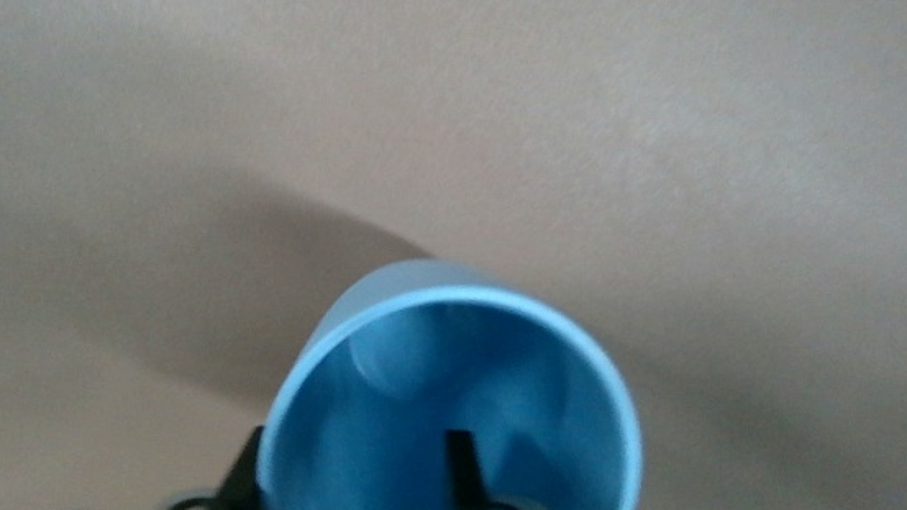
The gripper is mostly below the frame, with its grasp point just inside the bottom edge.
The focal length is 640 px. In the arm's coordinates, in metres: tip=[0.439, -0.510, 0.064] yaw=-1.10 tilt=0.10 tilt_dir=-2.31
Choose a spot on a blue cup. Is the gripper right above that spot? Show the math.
Blue cup: pixel (391, 479)
Spot straight below the gripper: (363, 450)
Gap right in the picture ≈ 0.007 m
Gap up in the picture ≈ -0.008 m
Picture right, in the arm's axes = (cos(yaw), sin(yaw)) = (cos(-1.10), sin(-1.10)) = (0.454, -0.891)
Picture up, in the arm's axes = (-sin(yaw), cos(yaw)) = (0.891, 0.454)
Move = gap right × picture right + gap up × picture up = 0.007 × (0.454, -0.891) + (-0.008) × (0.891, 0.454) = (-0.004, -0.010) m
New position = tip + move = (0.439, -0.510) + (-0.004, -0.010) = (0.435, -0.520) m
Length of the move = √((-0.004)² + (-0.010)²) = 0.011 m
Lined up (within 0.02 m)? 0.011 < 0.02, so yes
